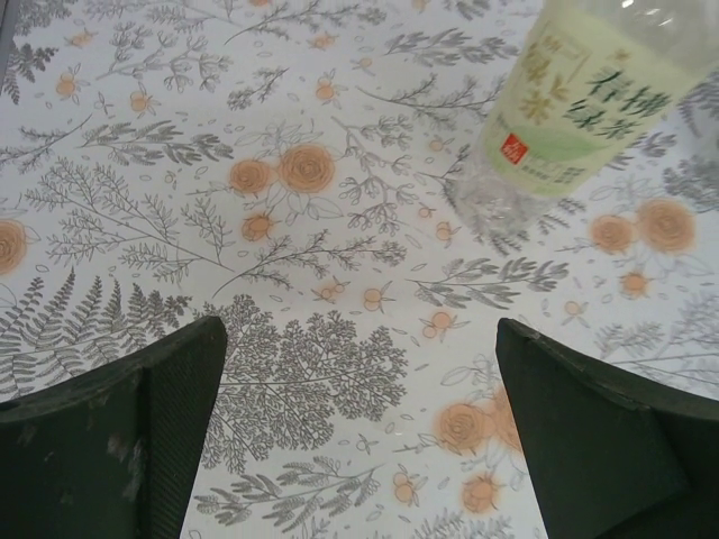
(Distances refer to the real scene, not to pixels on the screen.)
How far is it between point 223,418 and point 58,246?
163mm

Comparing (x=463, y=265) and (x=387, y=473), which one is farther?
(x=463, y=265)

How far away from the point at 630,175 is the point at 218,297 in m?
0.309

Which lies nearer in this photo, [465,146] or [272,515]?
[272,515]

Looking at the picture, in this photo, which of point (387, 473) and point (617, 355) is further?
point (617, 355)

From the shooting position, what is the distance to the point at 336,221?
12.07 inches

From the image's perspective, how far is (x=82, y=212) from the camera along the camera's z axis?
0.994 ft

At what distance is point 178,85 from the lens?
0.333 meters

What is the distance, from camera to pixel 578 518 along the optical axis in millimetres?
95

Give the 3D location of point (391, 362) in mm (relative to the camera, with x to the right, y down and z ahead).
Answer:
(23, 59, 282)

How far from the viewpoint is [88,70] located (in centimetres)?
33.4

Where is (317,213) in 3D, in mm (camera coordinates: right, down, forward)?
(-26, -40, 308)

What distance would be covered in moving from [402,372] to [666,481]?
216 millimetres

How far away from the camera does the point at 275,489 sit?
0.260 metres

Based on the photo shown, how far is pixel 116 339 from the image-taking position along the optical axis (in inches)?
11.04

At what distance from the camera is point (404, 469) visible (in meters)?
0.265

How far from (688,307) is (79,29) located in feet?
1.631

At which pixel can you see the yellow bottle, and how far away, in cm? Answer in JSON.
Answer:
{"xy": [584, 96], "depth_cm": 17.0}
